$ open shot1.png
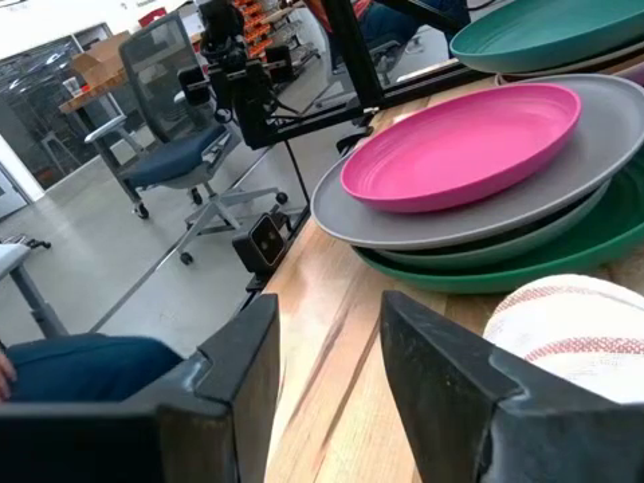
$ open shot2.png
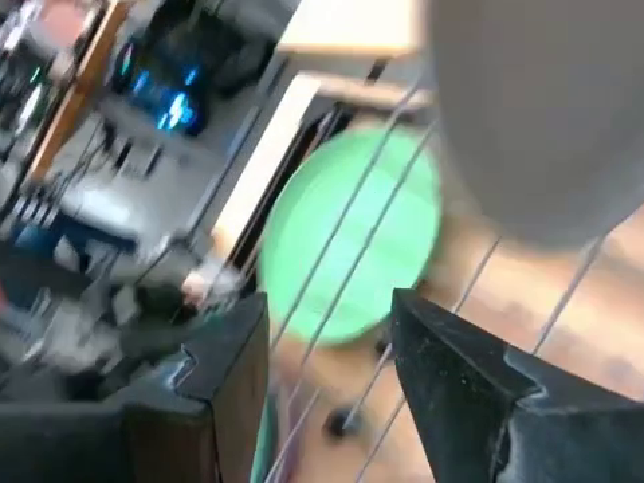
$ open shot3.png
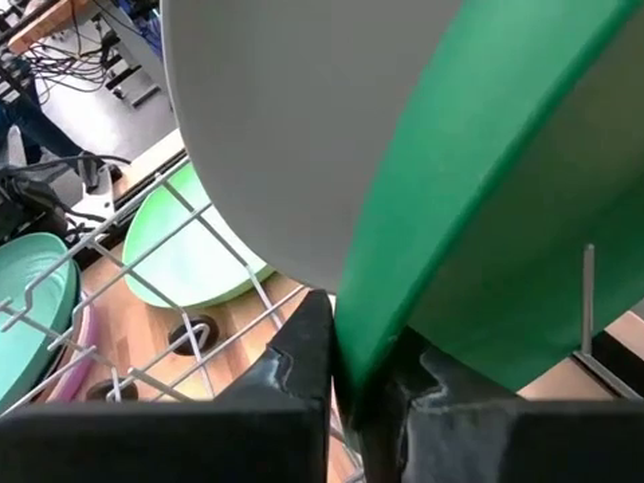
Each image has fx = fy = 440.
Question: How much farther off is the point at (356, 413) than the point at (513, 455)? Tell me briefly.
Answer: About 44 mm further away.

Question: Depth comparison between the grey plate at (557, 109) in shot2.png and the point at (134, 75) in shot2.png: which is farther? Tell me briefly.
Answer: Farther: the point at (134, 75) in shot2.png

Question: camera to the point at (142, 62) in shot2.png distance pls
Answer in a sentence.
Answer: It's roughly 2244 mm from the lens.

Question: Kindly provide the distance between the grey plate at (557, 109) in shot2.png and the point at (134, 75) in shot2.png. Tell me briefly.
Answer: Close to 2450 mm.

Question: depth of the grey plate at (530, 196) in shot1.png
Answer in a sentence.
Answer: I'd say 301 mm.

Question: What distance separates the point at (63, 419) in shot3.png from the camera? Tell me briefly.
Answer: Depth: 33 mm.

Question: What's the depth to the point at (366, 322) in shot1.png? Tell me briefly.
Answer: Somewhere near 319 mm.

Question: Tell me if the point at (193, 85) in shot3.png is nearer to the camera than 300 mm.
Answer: yes

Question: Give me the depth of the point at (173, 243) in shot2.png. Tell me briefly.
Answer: About 728 mm.

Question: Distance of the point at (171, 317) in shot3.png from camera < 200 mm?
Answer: no

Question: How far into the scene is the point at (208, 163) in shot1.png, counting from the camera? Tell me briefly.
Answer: About 1677 mm from the camera.

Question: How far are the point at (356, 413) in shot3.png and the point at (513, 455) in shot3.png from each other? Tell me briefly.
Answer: About 48 mm, straight-line.

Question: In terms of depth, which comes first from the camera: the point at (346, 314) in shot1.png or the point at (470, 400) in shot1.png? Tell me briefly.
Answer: Going with the point at (470, 400) in shot1.png.

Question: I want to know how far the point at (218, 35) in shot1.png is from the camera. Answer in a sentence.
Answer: The point at (218, 35) in shot1.png sits about 794 mm away.

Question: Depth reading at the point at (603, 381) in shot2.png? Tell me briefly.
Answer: About 322 mm.

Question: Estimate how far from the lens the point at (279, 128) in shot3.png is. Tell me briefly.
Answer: Somewhere near 195 mm.

